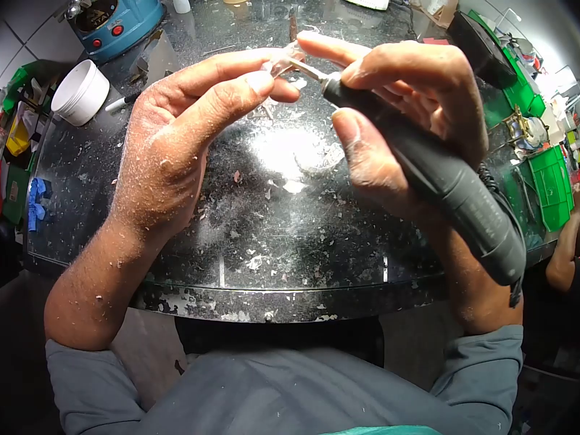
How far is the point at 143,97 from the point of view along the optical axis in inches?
3.53

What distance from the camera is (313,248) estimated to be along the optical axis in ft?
0.666

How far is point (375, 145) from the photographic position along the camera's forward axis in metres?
0.081

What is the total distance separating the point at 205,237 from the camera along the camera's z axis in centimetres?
19.6

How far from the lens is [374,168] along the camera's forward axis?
81mm

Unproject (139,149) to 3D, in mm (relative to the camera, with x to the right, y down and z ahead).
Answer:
(-73, -33, 88)

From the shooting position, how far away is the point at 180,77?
92 millimetres

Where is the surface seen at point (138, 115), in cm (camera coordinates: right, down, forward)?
(-8.0, -5.4, 8.9)

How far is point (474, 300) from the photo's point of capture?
154 mm

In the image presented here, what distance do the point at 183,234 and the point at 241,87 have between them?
150 mm

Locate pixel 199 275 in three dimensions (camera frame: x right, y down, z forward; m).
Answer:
(-0.085, 0.055, 0.192)

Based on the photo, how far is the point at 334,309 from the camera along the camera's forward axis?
198 mm

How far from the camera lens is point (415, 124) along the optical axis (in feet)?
0.250
